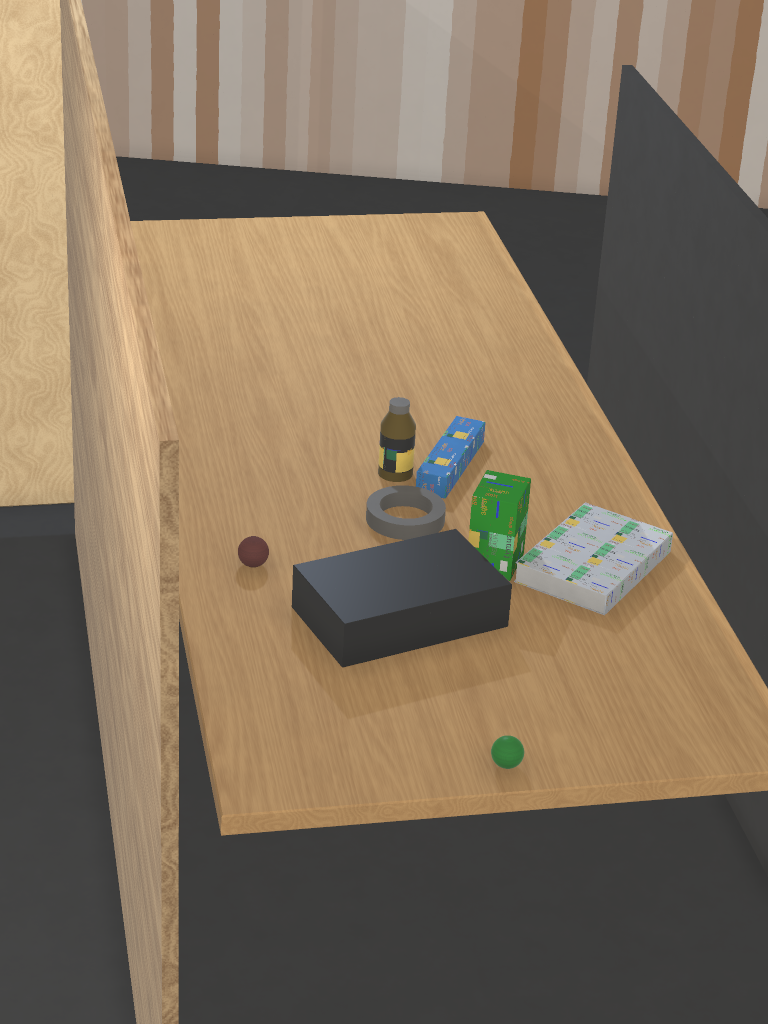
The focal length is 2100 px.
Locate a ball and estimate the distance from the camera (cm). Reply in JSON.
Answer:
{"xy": [507, 752], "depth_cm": 248.5}

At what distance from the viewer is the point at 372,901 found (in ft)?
10.86

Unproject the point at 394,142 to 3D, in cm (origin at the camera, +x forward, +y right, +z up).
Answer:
(592.9, 3.0, 104.4)

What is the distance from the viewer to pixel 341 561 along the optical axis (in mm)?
2768

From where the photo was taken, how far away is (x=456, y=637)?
274.1cm

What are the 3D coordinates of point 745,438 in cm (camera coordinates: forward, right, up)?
(340.4, 58.6, 11.9)

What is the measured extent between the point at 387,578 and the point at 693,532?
108.4 centimetres

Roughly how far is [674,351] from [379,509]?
0.96 m

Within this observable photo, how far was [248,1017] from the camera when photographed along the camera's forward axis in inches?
121.11

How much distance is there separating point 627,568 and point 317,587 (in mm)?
443

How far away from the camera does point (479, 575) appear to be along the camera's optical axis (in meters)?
2.75

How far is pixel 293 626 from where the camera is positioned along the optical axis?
275.1 cm

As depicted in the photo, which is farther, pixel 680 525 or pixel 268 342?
pixel 680 525

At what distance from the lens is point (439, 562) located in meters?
2.78

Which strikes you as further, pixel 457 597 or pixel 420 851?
pixel 420 851

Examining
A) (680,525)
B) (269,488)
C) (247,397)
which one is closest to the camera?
(269,488)

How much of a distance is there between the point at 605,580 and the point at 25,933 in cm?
107.9

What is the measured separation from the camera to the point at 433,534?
2.84m
